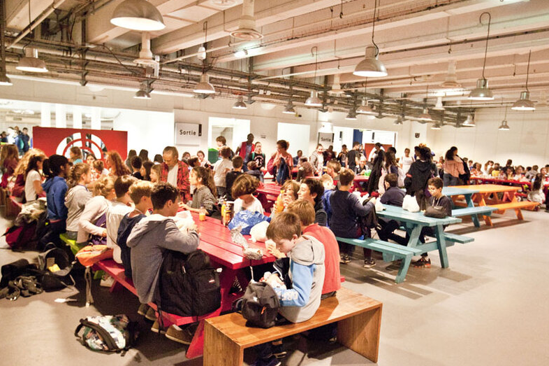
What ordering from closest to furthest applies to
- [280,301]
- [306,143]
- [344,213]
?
[280,301], [344,213], [306,143]

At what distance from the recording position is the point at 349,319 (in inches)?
131

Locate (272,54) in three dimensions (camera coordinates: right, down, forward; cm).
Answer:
(-5, -356, 1114)

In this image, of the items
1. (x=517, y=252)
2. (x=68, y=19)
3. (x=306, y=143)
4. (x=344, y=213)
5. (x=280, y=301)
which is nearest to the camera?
(x=280, y=301)

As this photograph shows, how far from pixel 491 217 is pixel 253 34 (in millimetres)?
8484

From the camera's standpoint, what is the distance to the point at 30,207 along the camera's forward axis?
222 inches

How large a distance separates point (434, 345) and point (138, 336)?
256 cm

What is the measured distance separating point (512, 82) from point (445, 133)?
10739mm

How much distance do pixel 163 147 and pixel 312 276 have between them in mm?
12730

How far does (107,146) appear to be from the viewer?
12.0 m

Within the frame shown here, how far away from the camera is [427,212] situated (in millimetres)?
5416

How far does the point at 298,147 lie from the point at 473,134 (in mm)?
10612

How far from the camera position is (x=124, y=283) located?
3.38 m

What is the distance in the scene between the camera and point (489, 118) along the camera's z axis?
70.0ft

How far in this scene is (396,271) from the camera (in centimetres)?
540

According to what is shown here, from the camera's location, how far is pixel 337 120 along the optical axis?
19121 millimetres

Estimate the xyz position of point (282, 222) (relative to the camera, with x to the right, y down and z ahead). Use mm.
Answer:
(53, 261, 2610)

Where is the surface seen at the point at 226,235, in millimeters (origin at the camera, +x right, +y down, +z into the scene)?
(-464, 510, 3811)

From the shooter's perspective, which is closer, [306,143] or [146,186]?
[146,186]

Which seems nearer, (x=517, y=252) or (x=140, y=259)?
(x=140, y=259)

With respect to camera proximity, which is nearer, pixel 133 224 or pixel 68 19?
pixel 133 224

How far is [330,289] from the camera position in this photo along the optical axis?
306 centimetres

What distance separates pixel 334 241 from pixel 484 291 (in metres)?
2.88
